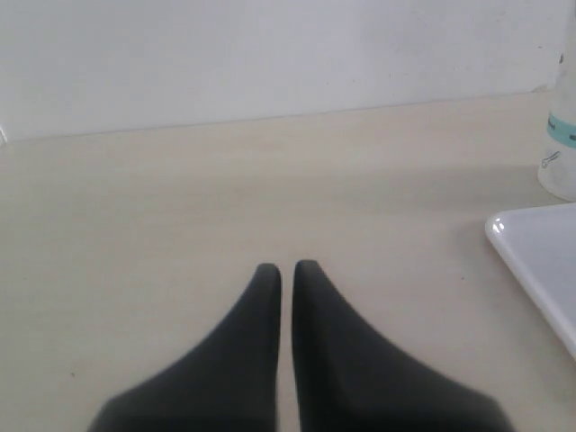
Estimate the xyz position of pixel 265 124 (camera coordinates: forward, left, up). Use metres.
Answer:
(0.669, 0.031, 0.108)

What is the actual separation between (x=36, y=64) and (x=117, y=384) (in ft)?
1.667

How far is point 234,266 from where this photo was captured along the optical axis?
40.2cm

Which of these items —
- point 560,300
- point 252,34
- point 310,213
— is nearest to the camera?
point 560,300

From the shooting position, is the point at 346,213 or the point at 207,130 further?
the point at 207,130

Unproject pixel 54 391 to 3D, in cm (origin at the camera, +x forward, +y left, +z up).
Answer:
(31.3, 16.2, -13.6)

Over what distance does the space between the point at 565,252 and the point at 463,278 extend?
8.9 cm

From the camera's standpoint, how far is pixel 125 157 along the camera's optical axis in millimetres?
622

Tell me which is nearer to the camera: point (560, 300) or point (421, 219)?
point (560, 300)

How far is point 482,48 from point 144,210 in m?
0.511

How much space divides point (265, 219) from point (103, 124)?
0.370m

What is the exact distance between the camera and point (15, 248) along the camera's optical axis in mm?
462

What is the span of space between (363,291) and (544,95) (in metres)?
0.480

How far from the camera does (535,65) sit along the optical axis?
65.0 cm

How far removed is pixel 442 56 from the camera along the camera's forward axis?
640 mm

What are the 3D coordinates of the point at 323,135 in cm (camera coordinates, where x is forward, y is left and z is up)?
(61.5, -5.2, 8.4)

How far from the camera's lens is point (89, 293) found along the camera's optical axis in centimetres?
39.3

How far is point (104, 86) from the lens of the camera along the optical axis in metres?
0.652

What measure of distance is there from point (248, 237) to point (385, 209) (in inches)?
5.59

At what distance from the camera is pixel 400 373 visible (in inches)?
2.68

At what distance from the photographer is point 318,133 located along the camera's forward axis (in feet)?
2.040

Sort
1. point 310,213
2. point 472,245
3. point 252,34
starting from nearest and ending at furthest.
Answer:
point 472,245, point 310,213, point 252,34

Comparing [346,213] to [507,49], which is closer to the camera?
[346,213]
